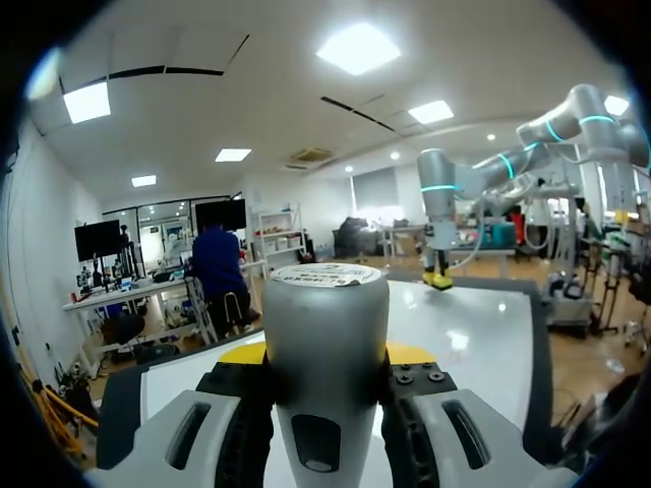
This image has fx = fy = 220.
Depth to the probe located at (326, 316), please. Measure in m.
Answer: 0.067m.
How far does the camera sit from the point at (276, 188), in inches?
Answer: 202.3in.
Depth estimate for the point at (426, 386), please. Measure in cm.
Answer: 6.1cm.
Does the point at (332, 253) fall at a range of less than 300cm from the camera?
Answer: No.
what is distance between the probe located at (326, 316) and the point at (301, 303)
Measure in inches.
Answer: 0.4in.
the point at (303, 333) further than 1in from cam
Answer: Yes.
